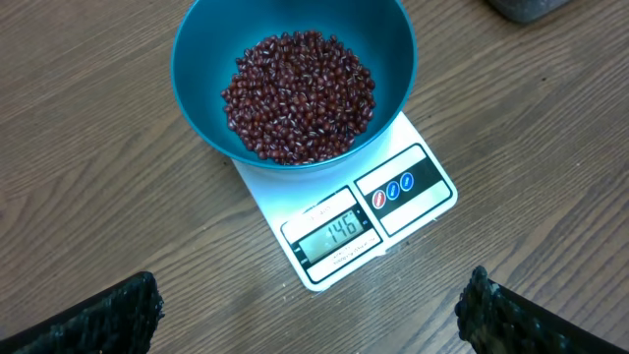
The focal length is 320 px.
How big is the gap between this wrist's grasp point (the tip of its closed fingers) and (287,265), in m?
0.187

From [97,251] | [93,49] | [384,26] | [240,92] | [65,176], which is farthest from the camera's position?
[93,49]

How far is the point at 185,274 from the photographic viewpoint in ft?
0.910

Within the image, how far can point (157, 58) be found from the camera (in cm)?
34.1

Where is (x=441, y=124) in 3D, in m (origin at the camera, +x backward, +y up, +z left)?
(-0.306, 0.051, -0.121)

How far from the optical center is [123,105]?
0.326 m

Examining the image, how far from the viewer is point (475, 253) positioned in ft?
0.893

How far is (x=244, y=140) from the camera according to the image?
0.256 metres

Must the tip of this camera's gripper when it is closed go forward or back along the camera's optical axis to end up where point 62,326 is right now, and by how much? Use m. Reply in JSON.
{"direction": "back", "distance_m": 0.033}

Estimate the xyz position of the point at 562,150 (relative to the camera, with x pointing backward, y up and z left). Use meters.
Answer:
(-0.293, 0.025, -0.229)

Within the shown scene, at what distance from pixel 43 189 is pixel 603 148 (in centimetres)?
53.1

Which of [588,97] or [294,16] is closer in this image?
[294,16]

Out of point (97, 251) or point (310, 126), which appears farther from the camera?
point (97, 251)

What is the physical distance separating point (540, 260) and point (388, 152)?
0.515ft

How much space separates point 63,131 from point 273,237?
9.63 inches

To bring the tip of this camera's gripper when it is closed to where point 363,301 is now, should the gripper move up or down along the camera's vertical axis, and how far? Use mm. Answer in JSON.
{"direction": "down", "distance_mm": 69}

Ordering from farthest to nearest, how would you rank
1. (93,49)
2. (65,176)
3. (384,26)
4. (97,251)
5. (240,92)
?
(93,49) → (65,176) → (97,251) → (240,92) → (384,26)

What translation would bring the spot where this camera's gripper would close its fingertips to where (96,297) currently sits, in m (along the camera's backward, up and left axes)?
(0.021, 0.006, 0.050)

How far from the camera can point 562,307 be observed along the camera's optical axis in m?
0.258

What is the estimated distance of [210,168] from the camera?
304 mm

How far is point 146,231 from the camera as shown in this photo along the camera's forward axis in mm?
289

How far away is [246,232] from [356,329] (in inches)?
4.88

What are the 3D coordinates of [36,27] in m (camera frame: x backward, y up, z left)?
(-0.360, 0.172, 0.317)

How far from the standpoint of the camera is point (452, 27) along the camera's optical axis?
33.5 centimetres

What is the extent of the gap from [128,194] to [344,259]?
8.29 inches

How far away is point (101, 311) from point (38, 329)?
0.012m

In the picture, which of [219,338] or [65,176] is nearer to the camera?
[219,338]
